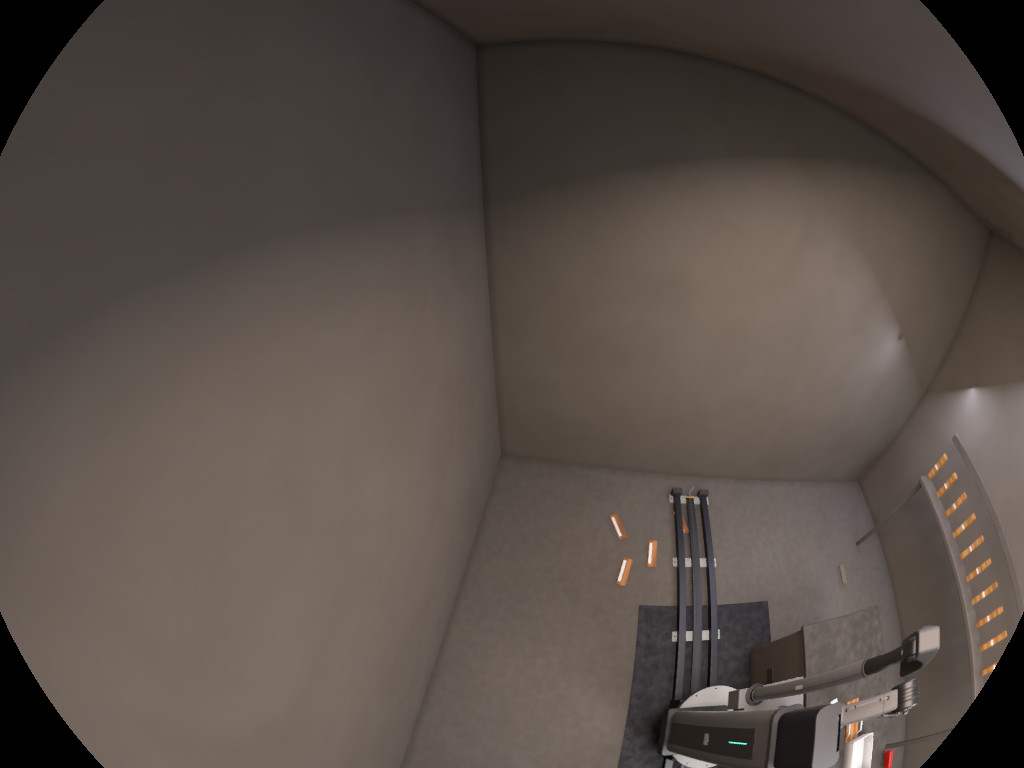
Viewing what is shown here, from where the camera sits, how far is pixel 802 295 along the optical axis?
1180mm

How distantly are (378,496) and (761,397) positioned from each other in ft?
6.490

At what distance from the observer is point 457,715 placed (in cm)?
105.2

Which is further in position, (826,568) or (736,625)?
(826,568)

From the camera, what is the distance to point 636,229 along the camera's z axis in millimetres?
1253

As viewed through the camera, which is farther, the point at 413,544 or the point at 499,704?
the point at 499,704

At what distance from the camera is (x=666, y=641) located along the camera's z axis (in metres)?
1.288

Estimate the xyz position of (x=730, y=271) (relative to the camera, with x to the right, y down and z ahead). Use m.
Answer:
(0.983, -0.506, 1.242)

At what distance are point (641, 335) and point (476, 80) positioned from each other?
1387 mm

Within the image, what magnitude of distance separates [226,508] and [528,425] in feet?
6.095

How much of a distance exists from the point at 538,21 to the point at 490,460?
7.223 feet

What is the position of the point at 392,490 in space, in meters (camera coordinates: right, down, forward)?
(-0.336, 0.300, 0.878)

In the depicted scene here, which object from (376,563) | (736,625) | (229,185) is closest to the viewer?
(229,185)

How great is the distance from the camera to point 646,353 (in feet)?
5.310

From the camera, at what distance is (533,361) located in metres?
1.808

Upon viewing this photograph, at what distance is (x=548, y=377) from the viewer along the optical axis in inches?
72.98

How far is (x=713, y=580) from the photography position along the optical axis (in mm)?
1484

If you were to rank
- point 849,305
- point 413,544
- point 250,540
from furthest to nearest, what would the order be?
1. point 849,305
2. point 413,544
3. point 250,540

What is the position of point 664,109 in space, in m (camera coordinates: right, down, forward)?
(0.586, -1.054, 0.900)

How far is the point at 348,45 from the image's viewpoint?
0.363 m

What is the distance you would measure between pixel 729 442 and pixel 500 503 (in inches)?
60.84

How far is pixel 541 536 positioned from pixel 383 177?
1914 mm

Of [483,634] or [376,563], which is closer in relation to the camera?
[376,563]
